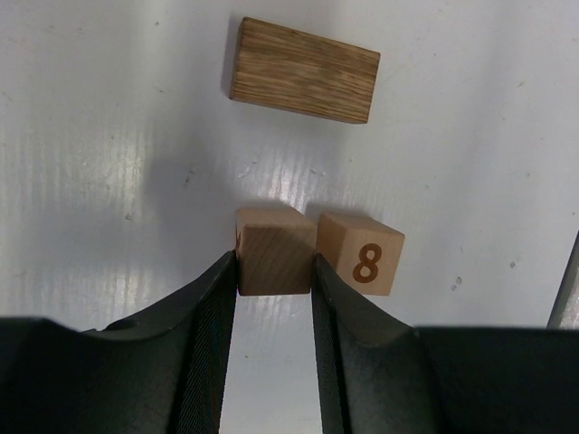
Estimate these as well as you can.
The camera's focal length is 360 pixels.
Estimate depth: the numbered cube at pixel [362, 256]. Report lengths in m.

Approximately 0.151 m

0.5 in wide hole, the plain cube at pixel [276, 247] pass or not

No

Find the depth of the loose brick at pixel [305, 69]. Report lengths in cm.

Approximately 14.1 cm

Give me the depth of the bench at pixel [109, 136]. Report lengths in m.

Approximately 0.141 m

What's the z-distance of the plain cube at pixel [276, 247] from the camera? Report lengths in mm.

Approximately 138 mm

